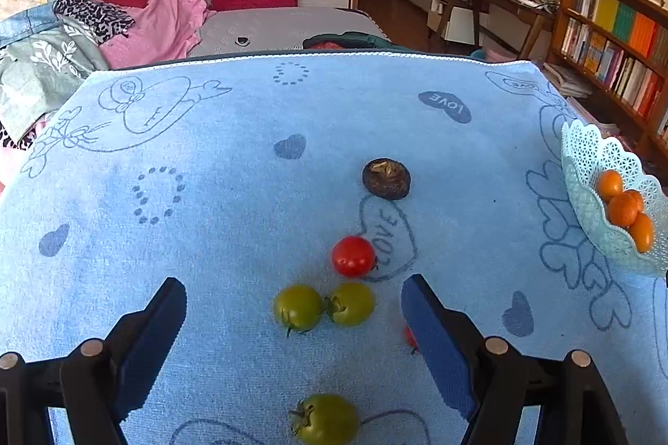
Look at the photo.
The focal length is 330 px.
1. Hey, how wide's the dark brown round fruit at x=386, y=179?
0.042 meters
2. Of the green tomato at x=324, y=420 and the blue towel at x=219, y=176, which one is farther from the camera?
the blue towel
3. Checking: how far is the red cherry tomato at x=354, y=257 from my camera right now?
0.208 meters
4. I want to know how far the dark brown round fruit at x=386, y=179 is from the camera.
0.258 meters
